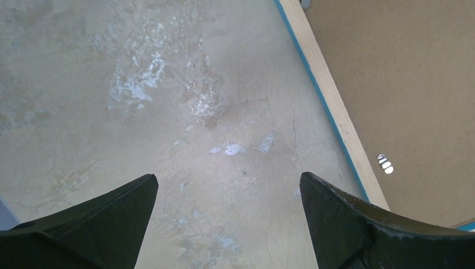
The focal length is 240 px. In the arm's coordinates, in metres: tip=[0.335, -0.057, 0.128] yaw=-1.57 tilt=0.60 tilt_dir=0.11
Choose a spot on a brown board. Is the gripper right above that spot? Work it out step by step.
Brown board: at (396, 44)
Spot straight below the gripper: (241, 136)
Offset right in the picture: about 0.140 m
Offset up in the picture: about 0.090 m
Picture right, in the arm's axes = (cos(yaw), sin(yaw)) = (cos(-1.57), sin(-1.57)) = (0.001, -1.000)
Picture up, in the arm's axes = (-sin(yaw), cos(yaw)) = (1.000, 0.001)
Move = offset right * picture right + offset up * picture up = 0.140 * (0.001, -1.000) + 0.090 * (1.000, 0.001) = (0.090, -0.140) m
Target = tip + move = (0.335, -0.057) + (0.090, -0.140) = (0.425, -0.197) m
Distance to move = sqrt(0.090^2 + (-0.140)^2) = 0.166 m
Lined up (within 0.02 m)? 0.166 >= 0.02, so no
